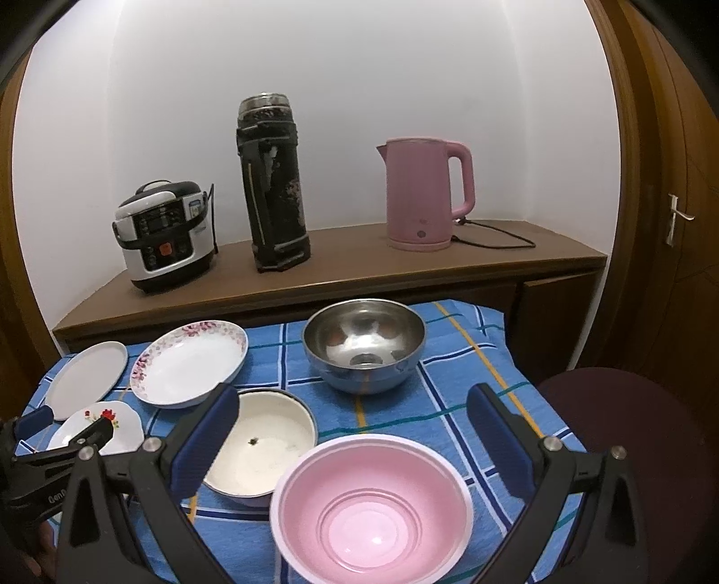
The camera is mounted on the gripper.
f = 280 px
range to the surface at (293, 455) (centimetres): 21.5
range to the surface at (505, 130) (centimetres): 68.0
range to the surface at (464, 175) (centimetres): 49.4
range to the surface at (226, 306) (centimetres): 40.9
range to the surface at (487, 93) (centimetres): 61.3
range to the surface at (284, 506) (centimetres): 12.6
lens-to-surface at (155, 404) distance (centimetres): 22.4
